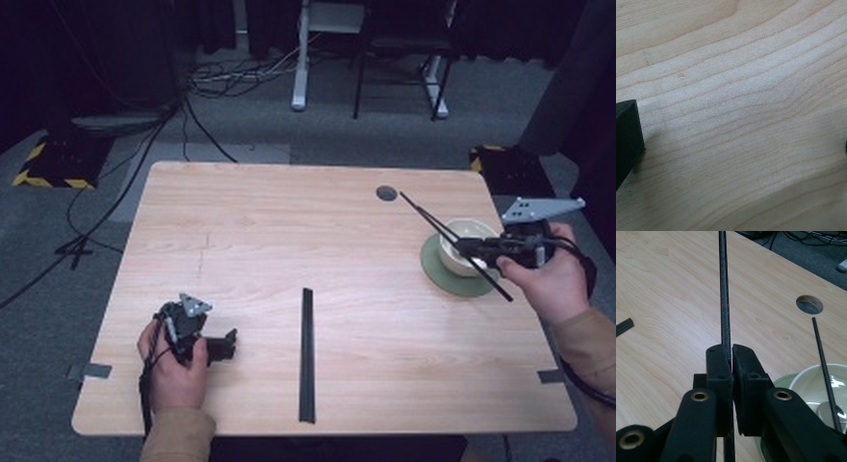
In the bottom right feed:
the depth at the spot at pixel [766, 354] in cm? Use a full sentence. The camera sees the spot at pixel [766, 354] at a depth of 33.3 cm.
The spot at pixel [730, 295] vs the spot at pixel [692, 367]: is the first one farther from the camera? yep
Please estimate how far the spot at pixel [645, 316] lies from the spot at pixel [692, 367]. [cm] Use a full sentence. In the real scene, the spot at pixel [645, 316] and the spot at pixel [692, 367] are separated by 12.9 cm, point to point.
depth of the spot at pixel [645, 316]
[cm] Use a full sentence. In camera coordinates, the spot at pixel [645, 316] has a depth of 34.7 cm.
I want to know how far the spot at pixel [746, 340] is from the camera. [cm] Use a full sentence. The spot at pixel [746, 340] has a depth from the camera of 34.4 cm.
In this picture, how far from the camera is the spot at pixel [708, 301] in cm? Use a full sentence. The camera is separated from the spot at pixel [708, 301] by 38.2 cm.
How far is the spot at pixel [786, 246] from where the picture was taken in cm? Use a full sentence. The distance from the camera to the spot at pixel [786, 246] is 166.3 cm.
Based on this photo, what's the distance between the spot at pixel [746, 340] and the spot at pixel [786, 246] in cm? Use a full sentence. Going straight from the spot at pixel [746, 340] to the spot at pixel [786, 246] covers 157.7 cm.
